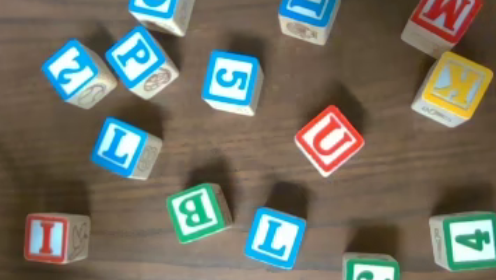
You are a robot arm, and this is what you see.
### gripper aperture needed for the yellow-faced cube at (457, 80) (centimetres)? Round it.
3

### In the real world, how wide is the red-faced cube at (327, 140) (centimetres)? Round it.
3

